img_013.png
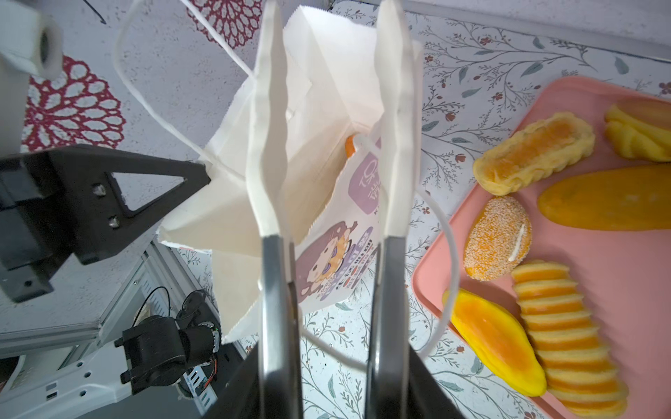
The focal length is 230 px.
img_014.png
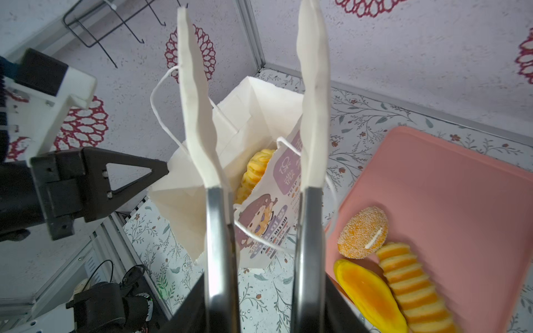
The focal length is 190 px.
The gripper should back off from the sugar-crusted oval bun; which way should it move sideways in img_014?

left

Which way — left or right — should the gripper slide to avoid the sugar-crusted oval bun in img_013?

left

